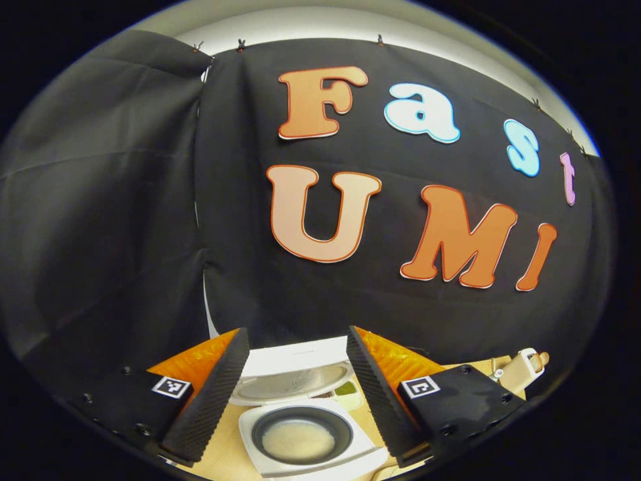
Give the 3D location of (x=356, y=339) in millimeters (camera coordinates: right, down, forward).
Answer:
(25, 72, 124)

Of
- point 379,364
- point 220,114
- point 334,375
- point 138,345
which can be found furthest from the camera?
point 220,114

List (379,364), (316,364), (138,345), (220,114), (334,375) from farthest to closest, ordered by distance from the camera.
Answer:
(220,114), (138,345), (334,375), (316,364), (379,364)

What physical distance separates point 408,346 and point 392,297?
235 mm

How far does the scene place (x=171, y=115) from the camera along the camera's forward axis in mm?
475

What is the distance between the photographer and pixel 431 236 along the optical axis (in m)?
0.53

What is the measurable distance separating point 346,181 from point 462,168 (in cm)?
35.2

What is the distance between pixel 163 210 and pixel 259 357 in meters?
0.61

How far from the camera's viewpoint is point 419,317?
57.9cm

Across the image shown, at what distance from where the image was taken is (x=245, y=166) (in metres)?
0.69

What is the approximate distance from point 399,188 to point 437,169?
13.3 cm

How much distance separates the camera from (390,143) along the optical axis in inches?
20.69

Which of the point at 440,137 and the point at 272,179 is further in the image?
the point at 272,179

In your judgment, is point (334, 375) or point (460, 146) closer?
point (334, 375)

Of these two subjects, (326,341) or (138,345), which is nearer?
(326,341)

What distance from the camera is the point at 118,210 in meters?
0.36

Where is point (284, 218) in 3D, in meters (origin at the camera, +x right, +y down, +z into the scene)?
(-0.113, -0.078, 0.666)

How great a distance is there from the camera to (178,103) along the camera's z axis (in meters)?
0.49

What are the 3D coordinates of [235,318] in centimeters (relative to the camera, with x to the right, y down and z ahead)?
(-36.9, 39.6, 82.9)

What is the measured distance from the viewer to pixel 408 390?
0.06 metres

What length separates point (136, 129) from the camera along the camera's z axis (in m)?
0.35

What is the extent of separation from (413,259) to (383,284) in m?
0.12

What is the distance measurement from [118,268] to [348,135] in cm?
78.0
